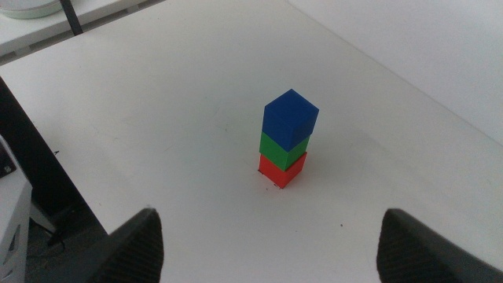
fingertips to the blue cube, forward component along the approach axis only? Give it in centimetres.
31.4 cm
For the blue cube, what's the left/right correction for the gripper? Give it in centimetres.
4.0 cm to the right
